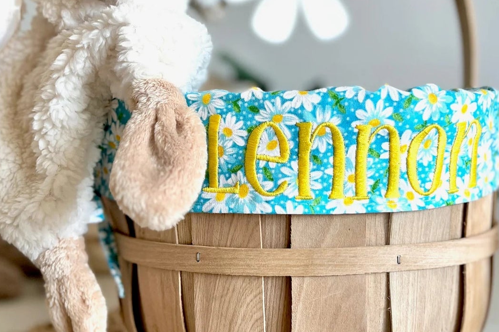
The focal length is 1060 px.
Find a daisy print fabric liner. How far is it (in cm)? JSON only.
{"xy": [342, 149], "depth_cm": 64.1}
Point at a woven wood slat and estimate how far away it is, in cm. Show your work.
Position in the image: (313, 255)
Edges: (127, 258), (494, 249)
Span in the image = sqrt((494 - 127)^2 + (258 - 249)^2) = 367 px
True span ≈ 22.8 cm
Distance from the camera = focal length * true span / span in the image = 1060 * 22.8 / 367 = 65.9 cm
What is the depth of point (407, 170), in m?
0.653
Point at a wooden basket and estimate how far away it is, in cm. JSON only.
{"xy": [314, 263], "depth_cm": 64.7}
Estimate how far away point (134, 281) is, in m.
0.705
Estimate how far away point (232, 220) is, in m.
0.649
